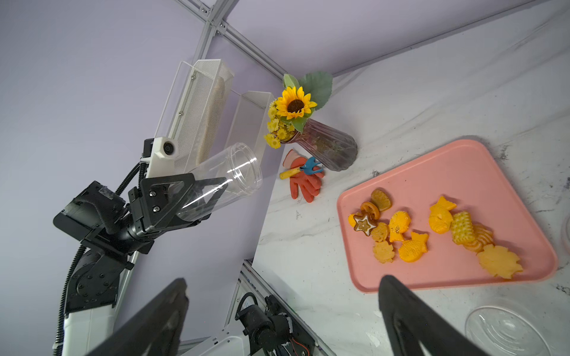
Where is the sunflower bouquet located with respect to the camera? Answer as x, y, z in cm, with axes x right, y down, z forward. (4.8, -14.0, 39.3)
